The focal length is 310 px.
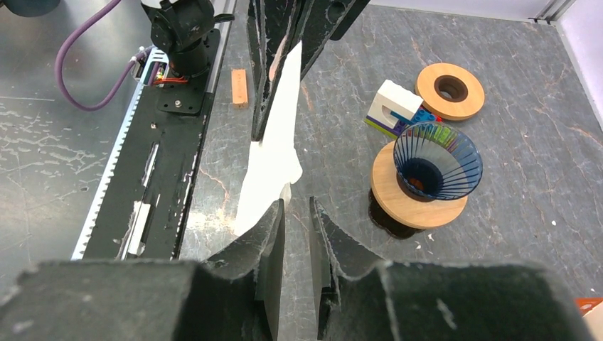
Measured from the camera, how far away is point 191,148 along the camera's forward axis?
47.6 centimetres

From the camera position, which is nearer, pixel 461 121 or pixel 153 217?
pixel 153 217

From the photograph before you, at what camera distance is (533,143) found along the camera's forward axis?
532 mm

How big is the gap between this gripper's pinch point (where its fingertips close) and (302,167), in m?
0.33

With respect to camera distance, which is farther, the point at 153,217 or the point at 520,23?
the point at 520,23

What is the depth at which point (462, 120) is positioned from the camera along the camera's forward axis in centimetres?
54.2

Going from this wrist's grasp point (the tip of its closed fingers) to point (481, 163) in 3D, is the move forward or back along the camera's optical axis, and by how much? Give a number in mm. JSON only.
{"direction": "forward", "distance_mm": 176}

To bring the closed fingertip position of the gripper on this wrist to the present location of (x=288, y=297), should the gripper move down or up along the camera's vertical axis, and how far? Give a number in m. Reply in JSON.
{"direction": "down", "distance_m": 0.146}

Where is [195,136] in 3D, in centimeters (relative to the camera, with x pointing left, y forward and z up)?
(16.5, 48.7, 5.5)

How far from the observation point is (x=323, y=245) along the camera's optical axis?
0.303 ft

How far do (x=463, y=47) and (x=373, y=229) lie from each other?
0.45 m

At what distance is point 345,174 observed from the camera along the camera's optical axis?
0.48 meters

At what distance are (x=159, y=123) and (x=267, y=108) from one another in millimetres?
390

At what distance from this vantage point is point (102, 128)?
47.9cm

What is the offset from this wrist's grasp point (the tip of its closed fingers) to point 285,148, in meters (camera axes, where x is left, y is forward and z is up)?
(0.006, 0.015, 0.029)

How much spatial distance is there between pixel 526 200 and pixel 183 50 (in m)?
0.59

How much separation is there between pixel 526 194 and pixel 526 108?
183mm

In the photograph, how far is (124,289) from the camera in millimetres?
32

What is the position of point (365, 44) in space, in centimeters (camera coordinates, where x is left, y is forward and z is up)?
(-12.9, 60.6, 25.2)

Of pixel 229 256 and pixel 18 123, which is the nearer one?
pixel 229 256

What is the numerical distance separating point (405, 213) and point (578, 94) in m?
0.52

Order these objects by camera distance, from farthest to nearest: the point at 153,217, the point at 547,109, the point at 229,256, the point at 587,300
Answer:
the point at 547,109 → the point at 153,217 → the point at 587,300 → the point at 229,256

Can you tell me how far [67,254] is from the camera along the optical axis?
39.6cm

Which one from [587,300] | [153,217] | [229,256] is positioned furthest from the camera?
[153,217]

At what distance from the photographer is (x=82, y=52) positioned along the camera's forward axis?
54.4 cm

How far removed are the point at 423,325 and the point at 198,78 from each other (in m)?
0.56

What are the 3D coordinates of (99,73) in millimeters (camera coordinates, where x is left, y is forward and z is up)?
(347, 526, 169)
